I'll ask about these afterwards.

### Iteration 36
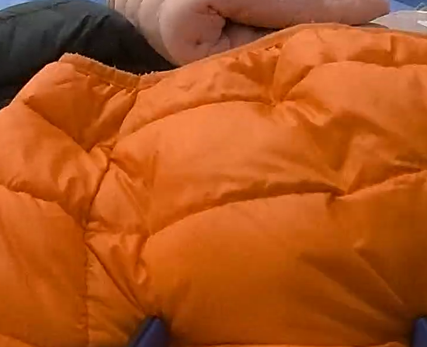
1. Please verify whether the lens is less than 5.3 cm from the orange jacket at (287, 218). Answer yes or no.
No.

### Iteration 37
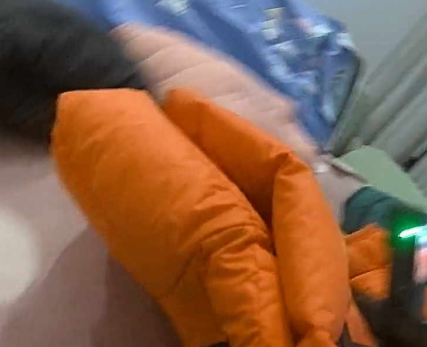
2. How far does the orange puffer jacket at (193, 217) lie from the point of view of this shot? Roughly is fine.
~11 cm.

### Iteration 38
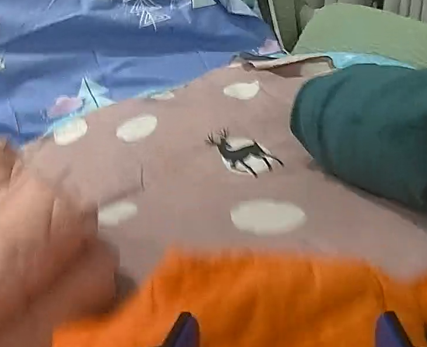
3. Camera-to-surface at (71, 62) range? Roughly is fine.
~82 cm.
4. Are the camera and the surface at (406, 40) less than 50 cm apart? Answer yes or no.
No.
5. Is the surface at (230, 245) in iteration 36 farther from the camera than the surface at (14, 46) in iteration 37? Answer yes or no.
No.

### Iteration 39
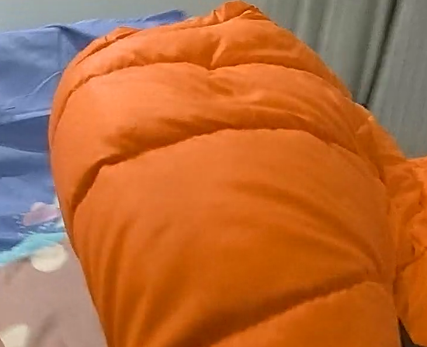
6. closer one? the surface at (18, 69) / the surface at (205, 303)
The surface at (205, 303).
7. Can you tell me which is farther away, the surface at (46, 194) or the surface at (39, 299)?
The surface at (46, 194).
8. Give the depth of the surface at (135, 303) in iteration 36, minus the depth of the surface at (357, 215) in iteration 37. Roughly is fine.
-58 cm.
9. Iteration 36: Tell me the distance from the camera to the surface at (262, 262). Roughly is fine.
~10 cm.
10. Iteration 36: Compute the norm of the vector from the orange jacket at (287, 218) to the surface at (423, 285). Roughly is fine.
~5 cm.
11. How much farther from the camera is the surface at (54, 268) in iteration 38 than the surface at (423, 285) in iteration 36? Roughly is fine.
10 cm.
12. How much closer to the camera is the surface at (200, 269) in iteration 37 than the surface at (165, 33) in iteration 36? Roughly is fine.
14 cm.
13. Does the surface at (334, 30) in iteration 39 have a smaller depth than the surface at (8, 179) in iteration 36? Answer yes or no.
No.
